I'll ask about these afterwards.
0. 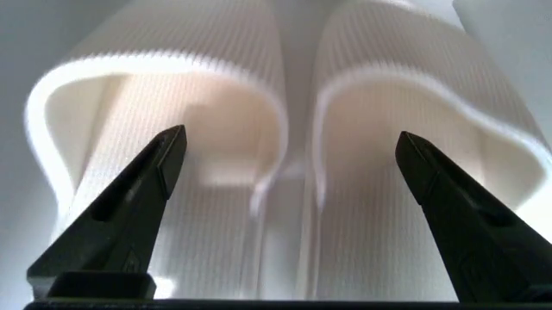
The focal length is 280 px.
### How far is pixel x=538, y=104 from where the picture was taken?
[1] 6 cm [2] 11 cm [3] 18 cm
3

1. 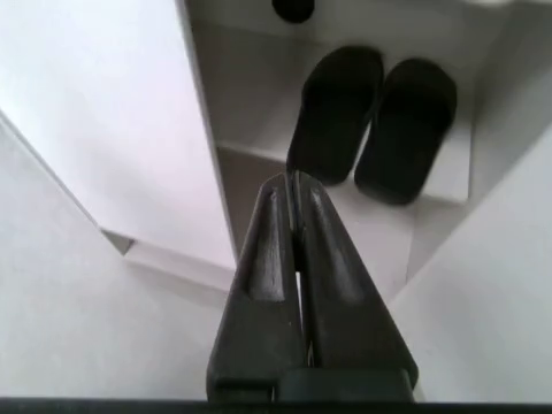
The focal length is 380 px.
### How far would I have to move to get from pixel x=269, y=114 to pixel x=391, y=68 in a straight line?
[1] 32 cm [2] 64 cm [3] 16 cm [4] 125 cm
3

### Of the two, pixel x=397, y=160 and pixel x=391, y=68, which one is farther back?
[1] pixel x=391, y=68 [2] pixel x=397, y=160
1

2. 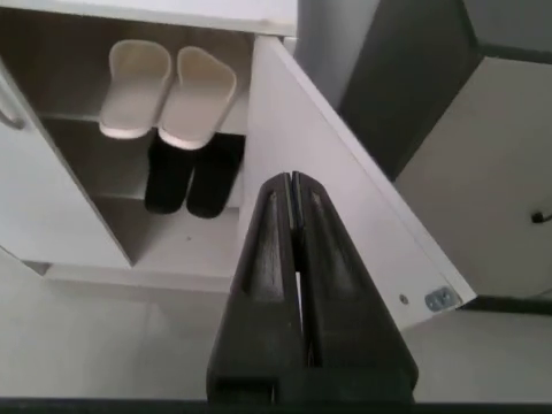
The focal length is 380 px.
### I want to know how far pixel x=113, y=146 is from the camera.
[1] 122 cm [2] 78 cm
2

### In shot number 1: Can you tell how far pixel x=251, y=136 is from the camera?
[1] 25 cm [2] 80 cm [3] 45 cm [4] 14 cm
3

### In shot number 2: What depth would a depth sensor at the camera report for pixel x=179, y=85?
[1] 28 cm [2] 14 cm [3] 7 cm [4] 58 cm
4

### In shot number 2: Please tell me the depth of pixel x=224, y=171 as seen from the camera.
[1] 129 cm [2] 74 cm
2

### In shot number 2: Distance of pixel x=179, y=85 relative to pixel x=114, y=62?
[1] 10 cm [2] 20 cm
1

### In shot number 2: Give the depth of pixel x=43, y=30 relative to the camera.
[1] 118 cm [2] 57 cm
2

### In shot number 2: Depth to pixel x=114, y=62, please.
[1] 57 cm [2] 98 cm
1

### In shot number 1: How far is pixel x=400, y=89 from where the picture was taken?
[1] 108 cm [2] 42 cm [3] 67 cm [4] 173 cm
2

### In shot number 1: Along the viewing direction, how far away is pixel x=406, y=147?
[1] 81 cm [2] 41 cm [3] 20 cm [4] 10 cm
2

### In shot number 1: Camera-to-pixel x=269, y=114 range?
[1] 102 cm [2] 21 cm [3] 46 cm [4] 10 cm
3

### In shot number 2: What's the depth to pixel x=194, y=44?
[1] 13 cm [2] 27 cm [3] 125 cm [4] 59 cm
4

